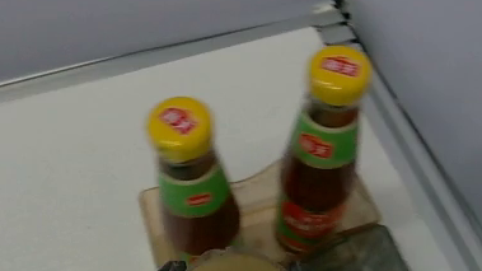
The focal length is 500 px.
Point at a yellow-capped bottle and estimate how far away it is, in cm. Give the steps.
Location: (199, 205)
Edge pixels: (160, 186), (222, 167)
Span in pixels = sqrt((222 - 160)^2 + (186 - 167)^2) = 65 px
Physical span ≈ 3.4 cm
Distance = focal length * physical span / span in pixels = 500 * 3.4 / 65 = 26.2 cm
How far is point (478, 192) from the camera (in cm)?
45.5
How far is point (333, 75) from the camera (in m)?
0.250
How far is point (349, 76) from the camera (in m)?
0.250
